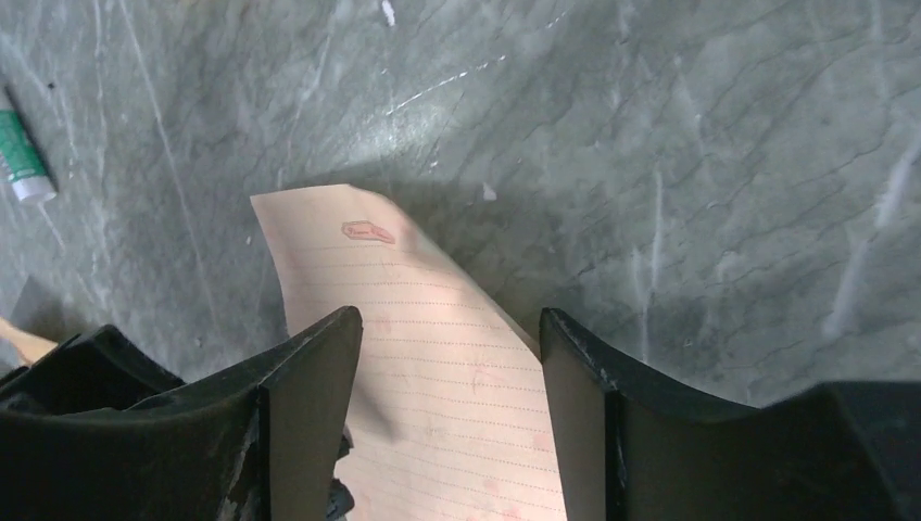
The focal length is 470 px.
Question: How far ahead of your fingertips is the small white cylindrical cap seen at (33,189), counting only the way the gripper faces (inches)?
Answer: 6.0 in

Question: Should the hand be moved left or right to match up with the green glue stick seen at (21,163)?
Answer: left

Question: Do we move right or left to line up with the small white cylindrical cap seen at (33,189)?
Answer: left

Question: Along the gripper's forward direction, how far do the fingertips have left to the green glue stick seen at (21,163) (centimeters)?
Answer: 16.4 cm

